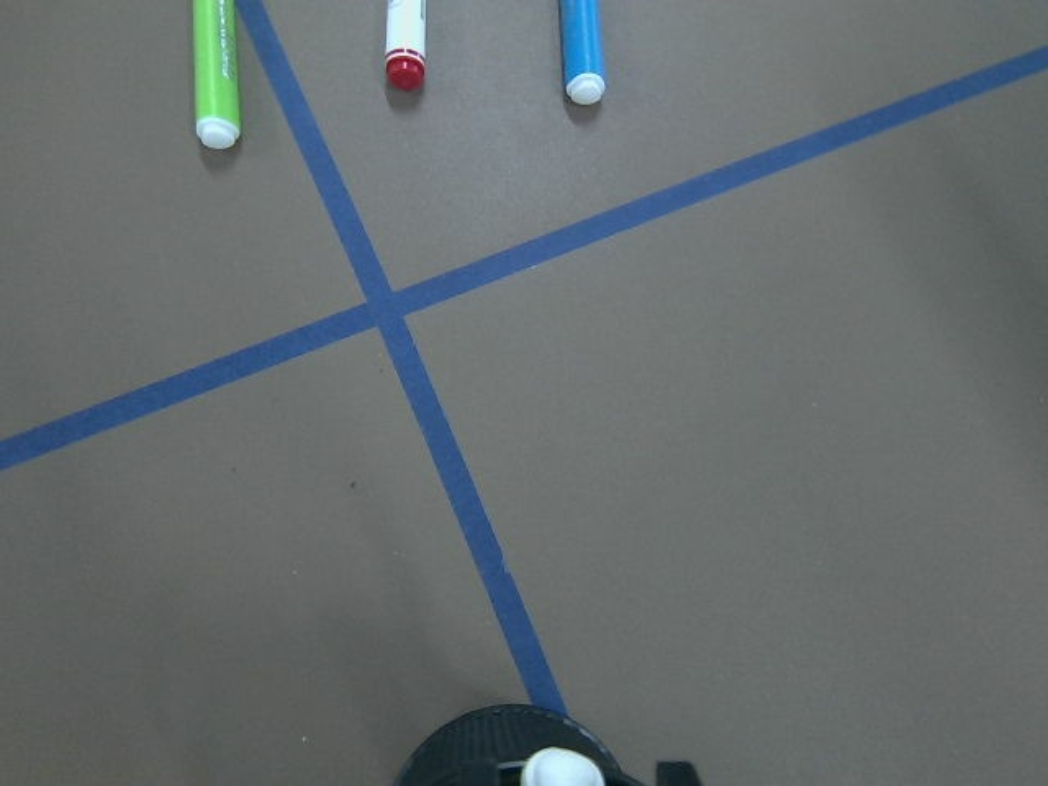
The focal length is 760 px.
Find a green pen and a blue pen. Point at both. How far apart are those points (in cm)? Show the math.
Green pen: at (223, 81), depth ≈ 28.9 cm
Blue pen: at (591, 66), depth ≈ 29.9 cm
Gap across the image ≈ 14.1 cm
Depth gap = 29.9 - 28.9 = 1.0 cm
Distance = √(gap across the image² + depth gap²) = √(14.1² + 1.0²) = 14.1 cm
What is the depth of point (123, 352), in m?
0.272
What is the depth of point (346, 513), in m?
0.264
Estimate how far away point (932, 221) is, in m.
0.307
